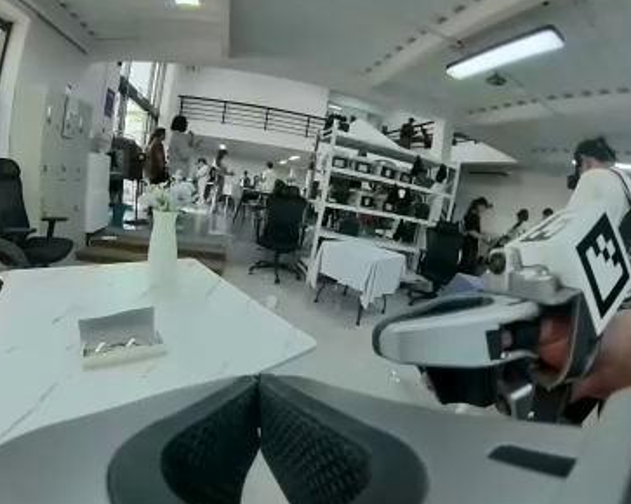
Prompt: How far from the camera would you say the surface at [428, 259] is? Roughly is fine.
Response: Measured from the camera, the surface at [428, 259] is 3.7 m away.

Prompt: Let me know the depth of the surface at [25, 238]. Roughly is fine.
Response: In this image, the depth of the surface at [25, 238] is roughly 1.3 m.

Prompt: Which one is deeper in the image, the surface at [352, 317] or the surface at [287, 117]?
Response: In this photo, of the surface at [287, 117] and the surface at [352, 317], the more distant one is the surface at [287, 117].

Prompt: Tell me if the surface at [301, 221] is beyond 2.5 m from the camera.
Response: Yes

Prompt: What is the distance between the camera and the surface at [84, 82]? Roughly is fine.
Response: From where the picture was taken, the surface at [84, 82] is about 2.3 m away.

Prompt: Estimate, in the real 3D scene, the distance from the surface at [25, 238] to the surface at [428, 259]. Roughly is fine.
Response: In the real scene, the surface at [25, 238] and the surface at [428, 259] are separated by 4.6 m, point to point.

Prompt: I need the actual distance from the surface at [301, 221] to the surface at [371, 230], not the on-screen one. Roughly is fine.
Response: The surface at [301, 221] and the surface at [371, 230] are 1.3 m apart.

